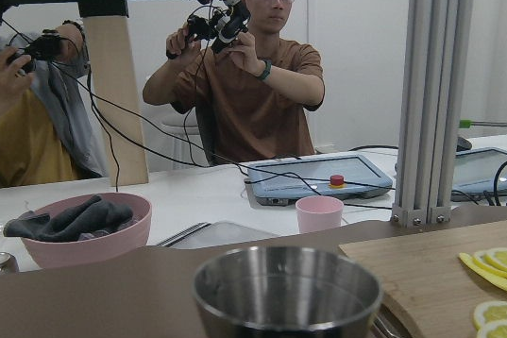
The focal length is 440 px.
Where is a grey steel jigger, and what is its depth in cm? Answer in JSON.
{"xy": [291, 332], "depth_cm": 15.8}
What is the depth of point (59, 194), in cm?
105.7
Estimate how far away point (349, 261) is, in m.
0.219
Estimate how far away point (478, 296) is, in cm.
38.3
